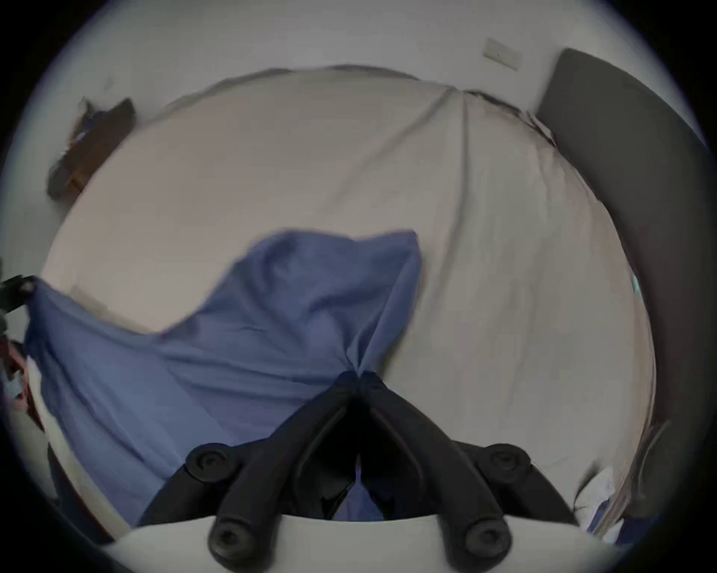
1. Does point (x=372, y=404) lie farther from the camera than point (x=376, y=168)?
No
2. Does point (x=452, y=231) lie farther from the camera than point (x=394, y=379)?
Yes
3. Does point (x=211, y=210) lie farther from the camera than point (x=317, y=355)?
Yes
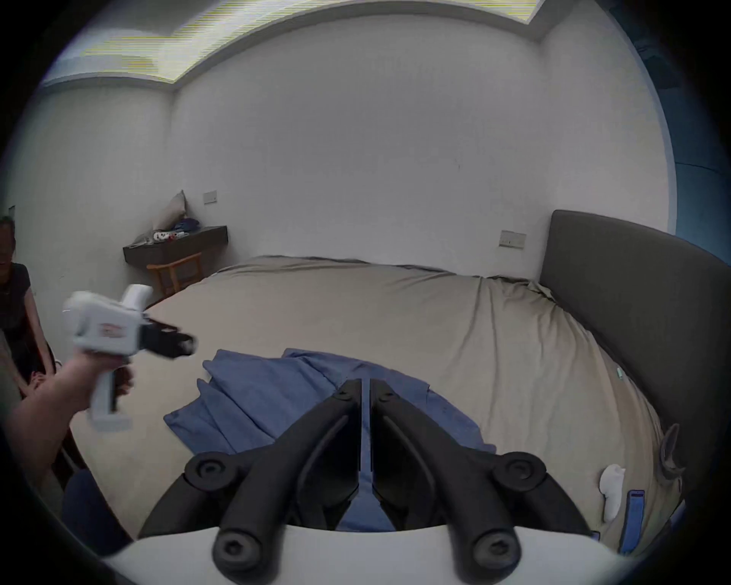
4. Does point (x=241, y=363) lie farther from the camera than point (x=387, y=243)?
No
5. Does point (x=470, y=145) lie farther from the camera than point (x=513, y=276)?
No
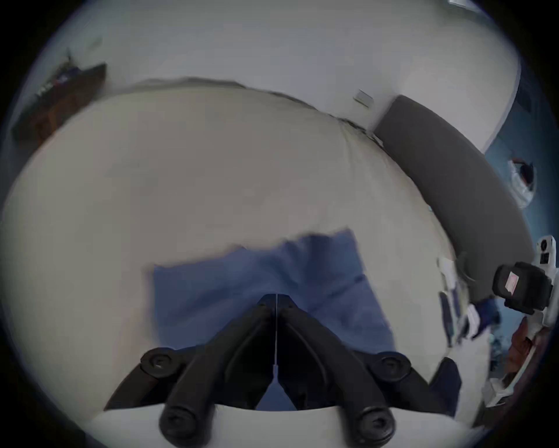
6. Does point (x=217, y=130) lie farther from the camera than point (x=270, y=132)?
No
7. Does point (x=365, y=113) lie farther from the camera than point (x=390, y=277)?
Yes
